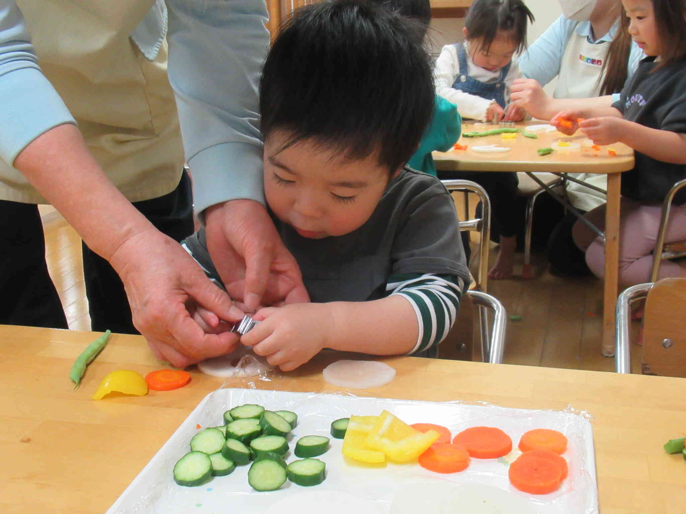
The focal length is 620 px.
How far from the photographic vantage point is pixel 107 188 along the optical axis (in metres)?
0.70

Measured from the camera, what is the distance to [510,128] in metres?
2.30

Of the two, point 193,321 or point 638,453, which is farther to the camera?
point 193,321

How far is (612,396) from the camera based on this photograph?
2.12ft

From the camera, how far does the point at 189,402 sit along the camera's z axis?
67 centimetres

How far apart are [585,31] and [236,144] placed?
236 centimetres

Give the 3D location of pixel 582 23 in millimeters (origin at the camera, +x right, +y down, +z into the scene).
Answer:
(1068, -1043, 2752)

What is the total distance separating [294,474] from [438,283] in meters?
0.42

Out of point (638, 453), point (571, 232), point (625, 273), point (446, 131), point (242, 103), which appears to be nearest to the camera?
point (638, 453)

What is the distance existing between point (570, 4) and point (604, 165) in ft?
4.14

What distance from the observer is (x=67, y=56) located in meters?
0.94

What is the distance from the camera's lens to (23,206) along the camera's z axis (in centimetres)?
105

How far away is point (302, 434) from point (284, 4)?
4117 millimetres

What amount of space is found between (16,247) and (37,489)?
0.64 metres

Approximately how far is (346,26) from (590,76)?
231 cm

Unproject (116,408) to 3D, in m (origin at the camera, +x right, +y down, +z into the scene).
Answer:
(-0.24, 0.16, 0.65)

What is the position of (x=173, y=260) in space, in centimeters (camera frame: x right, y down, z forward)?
(-20, 0, 71)

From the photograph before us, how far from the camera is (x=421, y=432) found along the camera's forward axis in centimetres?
57

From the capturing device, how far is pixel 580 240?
250cm

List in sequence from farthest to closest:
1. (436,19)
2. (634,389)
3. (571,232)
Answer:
(436,19)
(571,232)
(634,389)

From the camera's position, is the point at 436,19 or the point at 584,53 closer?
the point at 584,53

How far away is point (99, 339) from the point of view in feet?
2.59

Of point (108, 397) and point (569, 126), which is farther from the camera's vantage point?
point (569, 126)
